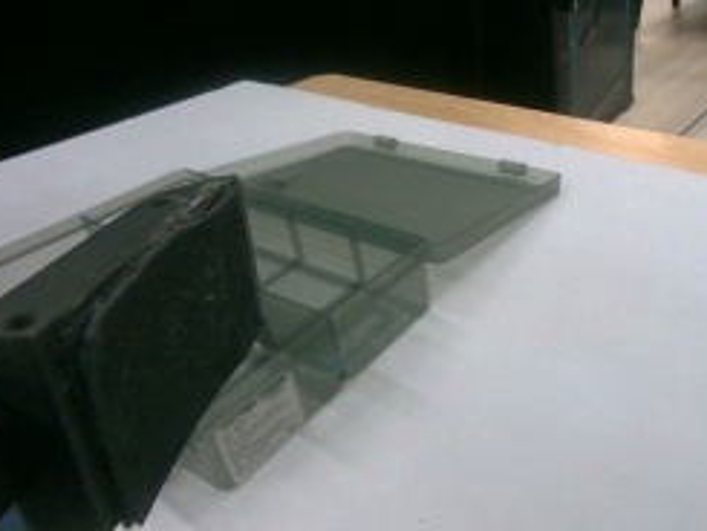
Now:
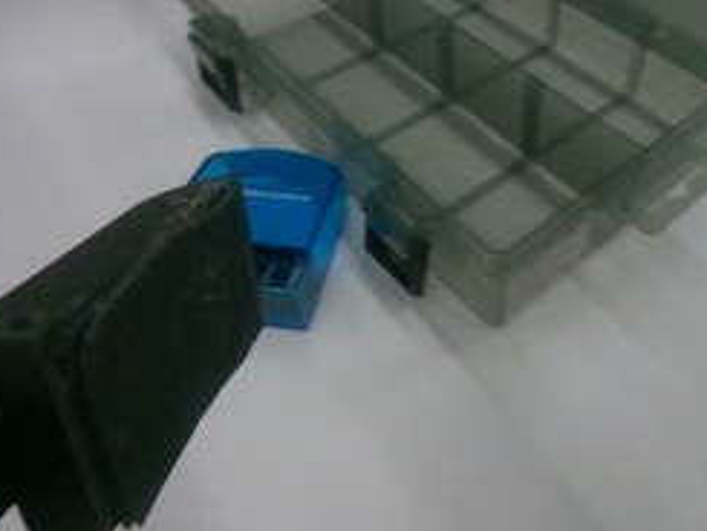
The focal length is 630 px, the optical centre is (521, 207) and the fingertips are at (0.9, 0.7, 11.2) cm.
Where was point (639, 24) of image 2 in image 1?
[346, 225]
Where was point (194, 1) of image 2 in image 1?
out of view
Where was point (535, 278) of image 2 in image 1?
[251, 435]
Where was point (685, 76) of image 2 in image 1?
[385, 253]
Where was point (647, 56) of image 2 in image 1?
[360, 246]
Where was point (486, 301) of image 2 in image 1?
[210, 467]
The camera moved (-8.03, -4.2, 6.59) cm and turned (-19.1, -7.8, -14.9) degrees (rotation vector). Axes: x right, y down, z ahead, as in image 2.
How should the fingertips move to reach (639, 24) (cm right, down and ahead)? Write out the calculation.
Match in image 1: (346, 225)
Lens distortion: small
Corrected for the turn = (346, 225) rotated by (19.1, 7.8, 14.9) degrees = (457, -23)
Parallax in x = 457 - 639 = -182 px
Pixels from centre = 457 - 521 = -64 px
Depth = (focal length * move right - pixels from centre * move ahead) / parallax = (630 * (-8.03) - (-64) * 6.59) / (-182) = (-5058.9 - (-421.76)) / (-182) = -4637.14 / (-182) = 25.5 cm
Right of the camera = (x - centre x) * depth / focal length = (639 - 521) * 25.5 / 630 = 4.8 cm
Down from the camera = (y - centre y) * depth / focal length = (24 - 207) * 25.5 / 630 = -7.4 cm
Offset = (right, down, depth) - fingertips = (4.8, -7.4, 25.5) - (0.9, 0.7, 11.2) = (3.9, -8.1, 14.3) cm
If I closed now, would that point be between the fingertips? no
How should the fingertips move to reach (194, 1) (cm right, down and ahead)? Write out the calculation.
Match in image 1: out of view, so can't triangulate
Depth ≈ 24.3 cm
Right of the camera = (x - centre x) * depth / focal length = (194 - 521) * 24.3 / 630 = -12.6 cm
Down from the camera = (y - centre y) * depth / focal length = (1 - 207) * 24.3 / 630 = -7.9 cm
Offset = (right, down, depth) - fingertips = (-12.6, -7.9, 24.3) - (0.9, 0.7, 11.2) = (-13.5, -8.6, 13.1) cm
If I closed now, would that point be between the fingertips? no
